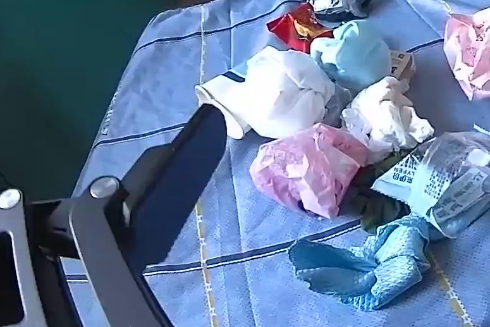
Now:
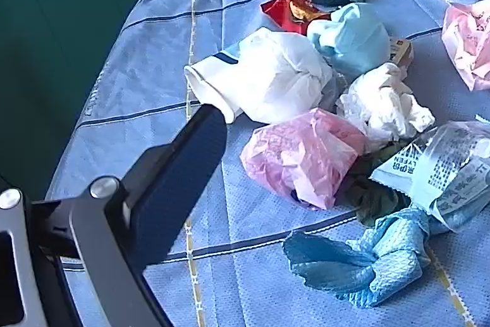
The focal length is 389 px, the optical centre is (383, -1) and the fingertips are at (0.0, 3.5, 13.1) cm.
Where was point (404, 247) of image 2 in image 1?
[403, 253]
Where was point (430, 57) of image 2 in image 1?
[431, 68]
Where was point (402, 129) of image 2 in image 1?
[402, 140]
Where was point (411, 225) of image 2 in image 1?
[411, 232]
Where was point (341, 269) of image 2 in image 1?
[344, 274]
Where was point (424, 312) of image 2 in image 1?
[423, 315]
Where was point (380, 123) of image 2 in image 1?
[381, 135]
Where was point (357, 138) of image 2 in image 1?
[359, 150]
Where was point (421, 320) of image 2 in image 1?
[420, 323]
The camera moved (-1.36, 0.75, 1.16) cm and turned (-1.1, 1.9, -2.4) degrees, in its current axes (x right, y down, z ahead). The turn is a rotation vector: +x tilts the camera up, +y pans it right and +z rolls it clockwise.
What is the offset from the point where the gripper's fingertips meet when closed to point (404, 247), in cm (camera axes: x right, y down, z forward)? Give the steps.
In image 1: (403, 253)
Lens distortion: too large to triangulate
Estimated depth: about 19.8 cm
Right of the camera: about 1.3 cm
Down from the camera: about 14.8 cm
Offset = (right, down, depth) - fingertips = (1.3, 14.8, 19.8) - (0.0, 3.5, 13.1) = (1.3, 11.3, 6.7) cm
If I closed now, would that point be between the fingertips? no
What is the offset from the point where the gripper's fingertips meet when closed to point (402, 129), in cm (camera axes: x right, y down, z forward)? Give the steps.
In image 1: (402, 140)
Lens distortion: small
With the camera's turn undone = (402, 140) rotated by (1.1, -1.9, 2.4) degrees = (383, 132)
Shift in x = 383 - 402 = -19 px
Pixels from centre = 383 - 383 = 0 px
Depth = (focal length * move right - pixels from centre * move ahead) / shift = (389 * (-1.36) - 0 * 1.16) / (-19) = (-529.04 - 0) / (-19) = -529.04 / (-19) = 27.8 cm
Right of the camera: about 1.4 cm
Down from the camera: about 9.6 cm
Offset = (right, down, depth) - fingertips = (1.4, 9.6, 27.8) - (0.0, 3.5, 13.1) = (1.4, 6.1, 14.7) cm
If I closed now, would that point be between the fingertips? no
